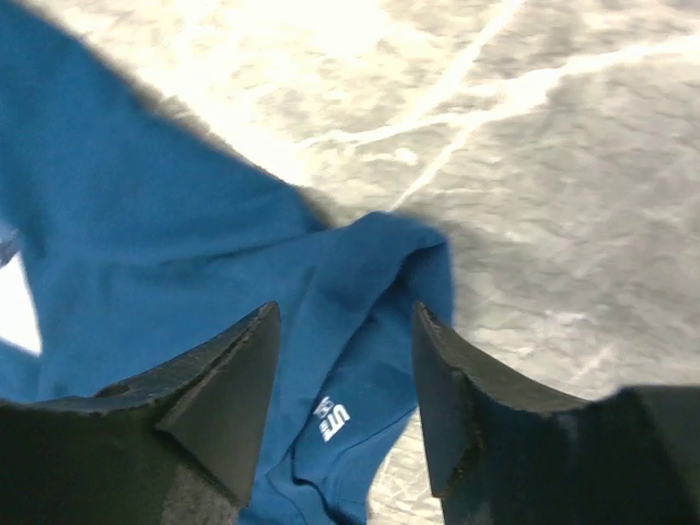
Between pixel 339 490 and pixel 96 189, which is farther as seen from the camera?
pixel 339 490

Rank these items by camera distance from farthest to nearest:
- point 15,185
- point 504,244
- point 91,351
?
1. point 91,351
2. point 15,185
3. point 504,244

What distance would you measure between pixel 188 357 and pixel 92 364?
8.30 inches

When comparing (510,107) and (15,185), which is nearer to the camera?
(510,107)

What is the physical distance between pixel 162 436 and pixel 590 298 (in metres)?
0.188

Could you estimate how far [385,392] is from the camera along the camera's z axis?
0.730ft

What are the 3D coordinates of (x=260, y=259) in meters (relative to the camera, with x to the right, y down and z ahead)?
(-0.046, 0.000, 0.204)

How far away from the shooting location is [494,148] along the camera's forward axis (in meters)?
0.176

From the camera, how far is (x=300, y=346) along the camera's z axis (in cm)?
21.6

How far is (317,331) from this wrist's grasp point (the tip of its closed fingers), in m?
0.064

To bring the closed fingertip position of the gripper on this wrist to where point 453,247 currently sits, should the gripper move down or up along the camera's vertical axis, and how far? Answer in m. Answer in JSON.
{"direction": "up", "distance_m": 0.024}

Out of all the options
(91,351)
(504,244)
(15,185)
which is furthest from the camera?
(91,351)

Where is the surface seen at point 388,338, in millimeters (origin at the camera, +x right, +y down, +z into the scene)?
(15, 39, 213)

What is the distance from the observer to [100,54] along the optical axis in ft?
0.623

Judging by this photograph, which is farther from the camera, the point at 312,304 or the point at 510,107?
the point at 312,304

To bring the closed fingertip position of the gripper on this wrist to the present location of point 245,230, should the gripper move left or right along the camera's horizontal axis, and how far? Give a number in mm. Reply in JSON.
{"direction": "left", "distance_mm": 47}

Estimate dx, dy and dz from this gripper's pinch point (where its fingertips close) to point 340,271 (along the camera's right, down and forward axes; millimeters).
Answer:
(-3, -13, 44)

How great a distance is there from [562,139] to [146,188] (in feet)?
0.590

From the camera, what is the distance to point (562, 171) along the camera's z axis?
0.574 feet

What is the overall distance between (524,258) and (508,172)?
0.040 metres

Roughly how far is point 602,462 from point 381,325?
0.568ft

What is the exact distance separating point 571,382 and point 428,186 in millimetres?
123

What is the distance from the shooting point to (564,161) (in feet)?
0.569

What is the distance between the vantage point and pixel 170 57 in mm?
185

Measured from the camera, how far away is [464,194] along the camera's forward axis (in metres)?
0.186

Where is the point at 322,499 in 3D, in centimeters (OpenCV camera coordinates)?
(-2.3, 15.2, 27.1)

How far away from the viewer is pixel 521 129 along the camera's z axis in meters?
0.172
